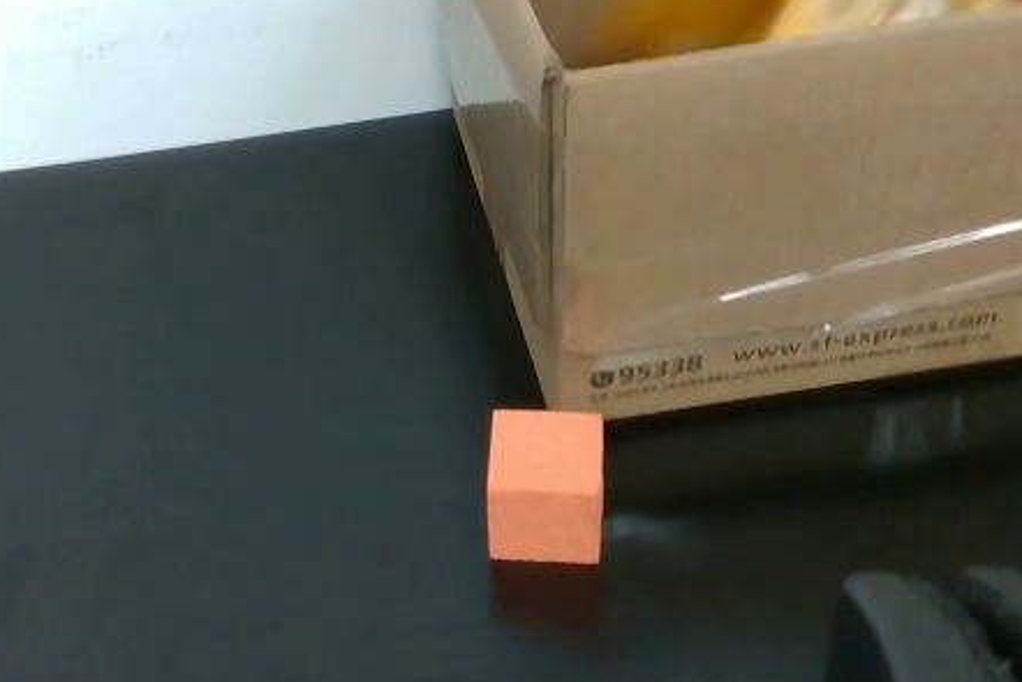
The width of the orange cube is 0.04 meters.
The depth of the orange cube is 0.46 meters.
